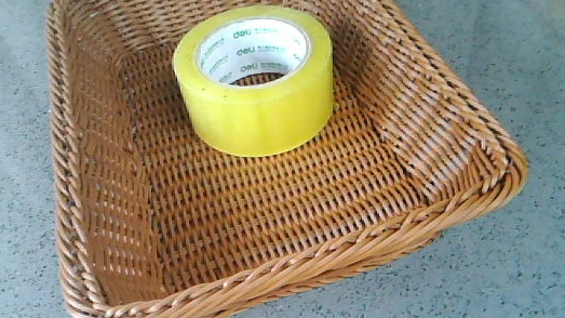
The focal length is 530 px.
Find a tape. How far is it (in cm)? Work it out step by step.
Location: (268, 118)
Opposite edges: (184, 97), (331, 64)
Size in the image = √((331 - 184)² + (97 - 64)²) = 151 px
True size ≈ 10.1 cm
Depth = focal length · true size / size in the image = 530 · 10.1 / 151 = 35.5 cm
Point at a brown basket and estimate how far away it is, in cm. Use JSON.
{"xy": [182, 234], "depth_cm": 33.6}
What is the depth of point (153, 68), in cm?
44.4
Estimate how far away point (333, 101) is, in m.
0.406
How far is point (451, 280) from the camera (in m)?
0.315
